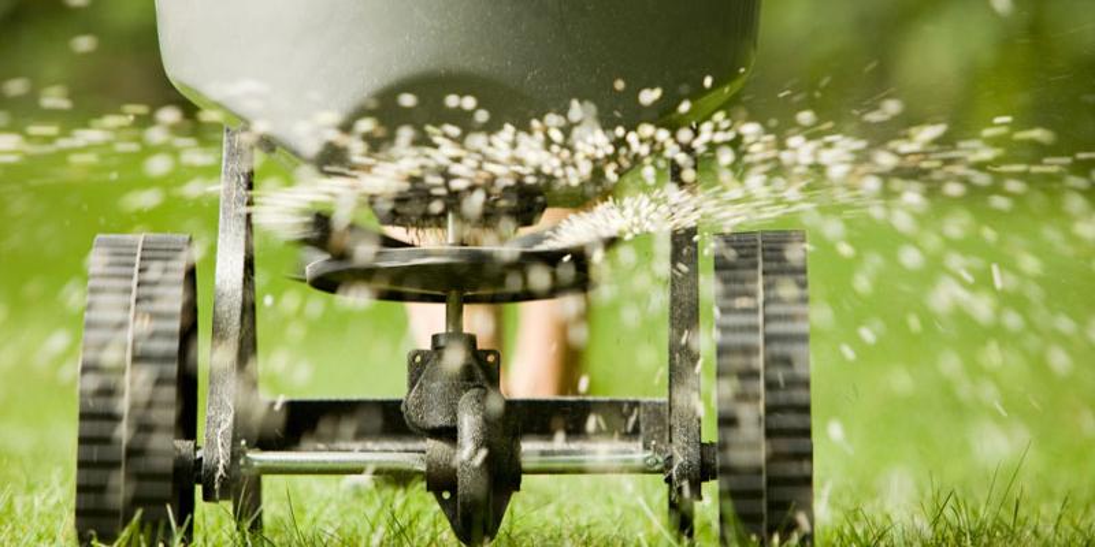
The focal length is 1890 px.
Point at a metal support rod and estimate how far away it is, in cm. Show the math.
Location: (416, 464)
Endpoints: (244, 464), (663, 460)
Apparent size = sqrt((663 - 244)^2 + (464 - 460)^2) = 419 px
True size ≈ 27.7 cm
Distance = focal length * true size / apparent size = 1890 * 27.7 / 419 = 124.9 cm
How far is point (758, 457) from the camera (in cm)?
121.6
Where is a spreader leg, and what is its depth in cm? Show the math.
Location: (234, 342)
Endpoints: (234, 129), (237, 517)
Apparent size = sqrt((237 - 234)^2 + (517 - 129)^2) = 388 px
True size ≈ 26.3 cm
Distance = focal length * true size / apparent size = 1890 * 26.3 / 388 = 128.1 cm
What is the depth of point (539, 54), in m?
1.217
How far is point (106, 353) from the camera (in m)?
1.235
